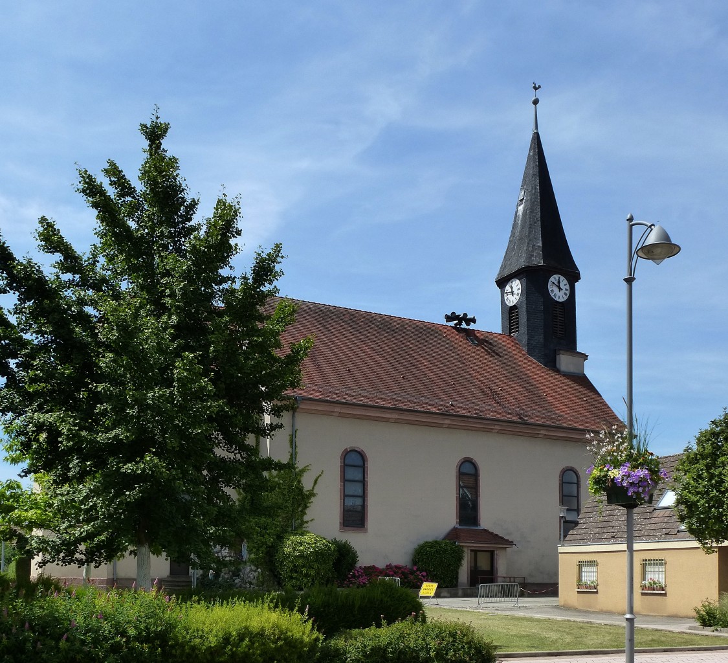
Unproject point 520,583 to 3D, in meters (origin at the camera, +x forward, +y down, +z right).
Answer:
(32.62, 9.96, 6.21)

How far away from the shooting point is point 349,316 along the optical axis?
35.8 meters

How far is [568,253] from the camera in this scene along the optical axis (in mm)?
42250

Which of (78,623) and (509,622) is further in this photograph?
(509,622)

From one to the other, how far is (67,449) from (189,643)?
646 cm

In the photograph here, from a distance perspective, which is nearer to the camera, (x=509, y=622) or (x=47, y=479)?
(x=47, y=479)

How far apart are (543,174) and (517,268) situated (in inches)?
233

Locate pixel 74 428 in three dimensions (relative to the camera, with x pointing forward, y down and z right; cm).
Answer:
(1381, 163, -485)

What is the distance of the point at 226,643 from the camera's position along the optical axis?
9.24 metres

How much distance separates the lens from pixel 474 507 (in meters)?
32.9

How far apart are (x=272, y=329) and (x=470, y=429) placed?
1850cm

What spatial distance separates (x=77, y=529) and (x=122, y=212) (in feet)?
21.0

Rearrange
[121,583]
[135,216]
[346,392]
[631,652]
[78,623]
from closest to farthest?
[78,623]
[631,652]
[135,216]
[121,583]
[346,392]

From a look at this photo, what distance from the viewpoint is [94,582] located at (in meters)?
25.1

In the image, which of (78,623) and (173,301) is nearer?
(78,623)

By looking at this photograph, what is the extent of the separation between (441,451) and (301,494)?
23.0 ft

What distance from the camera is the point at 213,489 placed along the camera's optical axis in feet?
52.4

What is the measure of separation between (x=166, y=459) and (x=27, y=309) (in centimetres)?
392

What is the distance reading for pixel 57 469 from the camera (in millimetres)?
14672

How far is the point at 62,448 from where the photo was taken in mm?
14117

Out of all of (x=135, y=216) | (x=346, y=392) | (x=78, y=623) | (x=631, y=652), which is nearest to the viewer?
(x=78, y=623)

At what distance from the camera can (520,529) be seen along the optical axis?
111ft

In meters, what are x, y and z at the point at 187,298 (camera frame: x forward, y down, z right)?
(15.41, -0.61, -3.31)
